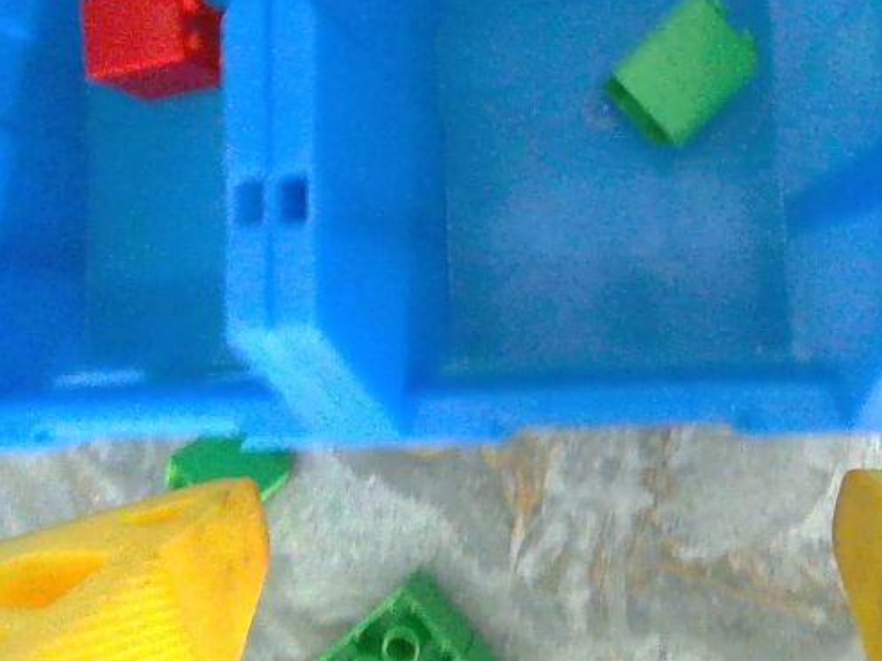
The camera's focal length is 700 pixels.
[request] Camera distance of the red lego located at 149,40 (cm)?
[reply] 25.3 centimeters
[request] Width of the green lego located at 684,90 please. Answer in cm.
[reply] 4.7 centimeters
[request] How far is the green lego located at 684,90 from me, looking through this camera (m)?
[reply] 0.235 meters
